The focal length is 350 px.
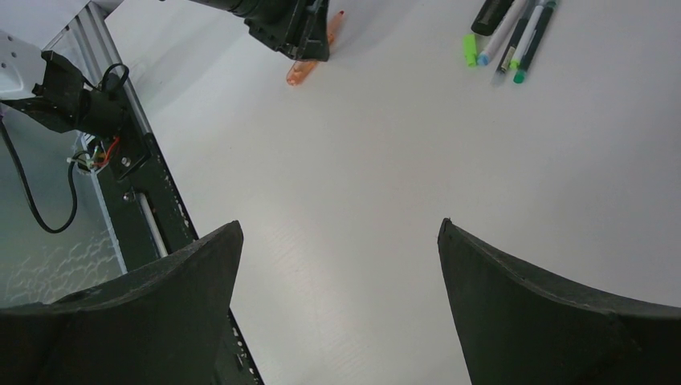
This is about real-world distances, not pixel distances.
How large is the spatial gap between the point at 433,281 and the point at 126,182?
0.468 metres

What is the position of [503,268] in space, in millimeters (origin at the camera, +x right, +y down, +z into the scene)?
(44, 21, 95)

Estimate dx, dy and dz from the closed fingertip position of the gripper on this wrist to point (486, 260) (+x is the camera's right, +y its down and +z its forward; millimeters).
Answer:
(44, 3, -47)

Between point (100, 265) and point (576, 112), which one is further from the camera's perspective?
point (100, 265)

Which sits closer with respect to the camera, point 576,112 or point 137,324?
point 137,324

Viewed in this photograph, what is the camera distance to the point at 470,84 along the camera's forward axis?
0.377 meters

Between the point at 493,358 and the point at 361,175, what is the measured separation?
0.311 m

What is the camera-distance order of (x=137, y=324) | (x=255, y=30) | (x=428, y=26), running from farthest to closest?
(x=428, y=26)
(x=255, y=30)
(x=137, y=324)

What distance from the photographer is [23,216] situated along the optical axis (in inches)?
23.55

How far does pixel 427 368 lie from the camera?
33.1cm

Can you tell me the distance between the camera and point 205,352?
0.361 feet

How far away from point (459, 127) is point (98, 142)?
570mm

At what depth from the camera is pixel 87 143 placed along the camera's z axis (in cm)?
58.2

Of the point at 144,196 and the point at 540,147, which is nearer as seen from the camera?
the point at 540,147

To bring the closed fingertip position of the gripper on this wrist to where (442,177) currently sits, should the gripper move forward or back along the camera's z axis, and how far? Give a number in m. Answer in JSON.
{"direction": "forward", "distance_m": 0.217}

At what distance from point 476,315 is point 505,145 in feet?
0.939

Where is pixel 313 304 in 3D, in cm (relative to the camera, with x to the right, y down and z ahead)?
(-3.3, 12.4, 38.5)

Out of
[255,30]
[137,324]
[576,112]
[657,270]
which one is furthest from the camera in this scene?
[255,30]

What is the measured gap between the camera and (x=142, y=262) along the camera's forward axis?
47.7cm

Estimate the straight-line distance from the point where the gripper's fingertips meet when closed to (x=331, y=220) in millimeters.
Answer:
250

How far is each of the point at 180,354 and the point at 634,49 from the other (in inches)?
17.30

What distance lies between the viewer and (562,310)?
0.067 meters

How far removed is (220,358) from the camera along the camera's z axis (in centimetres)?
40.9

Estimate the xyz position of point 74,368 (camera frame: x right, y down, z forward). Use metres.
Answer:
(-0.046, 0.030, 0.058)

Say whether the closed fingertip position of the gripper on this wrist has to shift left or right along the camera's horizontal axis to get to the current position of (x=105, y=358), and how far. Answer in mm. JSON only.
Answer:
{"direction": "left", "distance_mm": 43}

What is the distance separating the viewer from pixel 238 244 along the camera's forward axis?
0.147 m

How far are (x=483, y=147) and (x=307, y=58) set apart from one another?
0.227 meters
